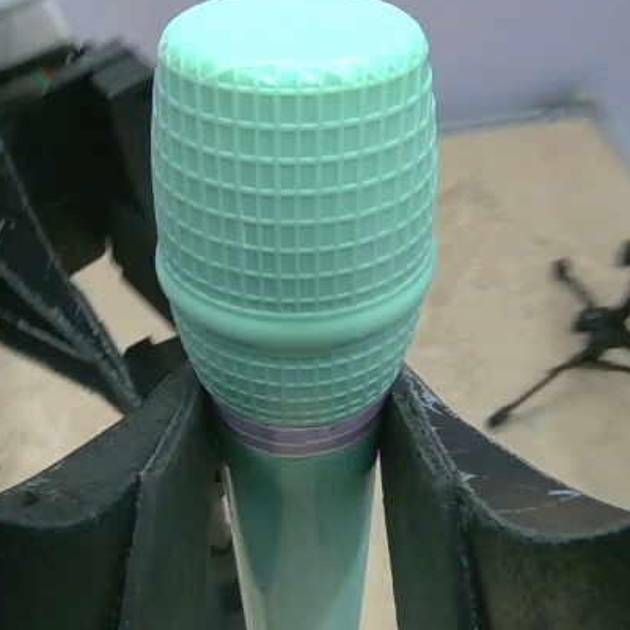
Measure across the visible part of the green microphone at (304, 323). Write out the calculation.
Actual size ≈ 3.7 cm
Endpoints: (176, 323), (417, 323)
Size in pixels = 417 − 176 = 241 px
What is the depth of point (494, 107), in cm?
85.8
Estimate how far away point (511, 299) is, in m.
0.650
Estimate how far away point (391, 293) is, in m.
0.098
